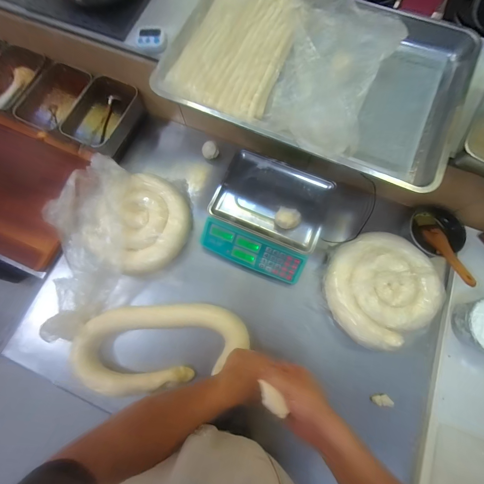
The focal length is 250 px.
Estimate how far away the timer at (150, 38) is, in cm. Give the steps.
Opposite edges: (136, 39), (167, 39)
Physical size ≈ 7.0 cm
Size in pixels = 167 - 136 = 31 px
Depth = focal length × physical size / size in pixels = 250 × 7.0 / 31 = 56.5 cm
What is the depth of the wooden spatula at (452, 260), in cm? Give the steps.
Opposite edges: (423, 228), (476, 285)
Physical size ≈ 19.2 cm
Size in pixels = √((476 - 423)² + (285 - 228)²) = 78 px
Depth = focal length × physical size / size in pixels = 250 × 19.2 / 78 = 61.5 cm
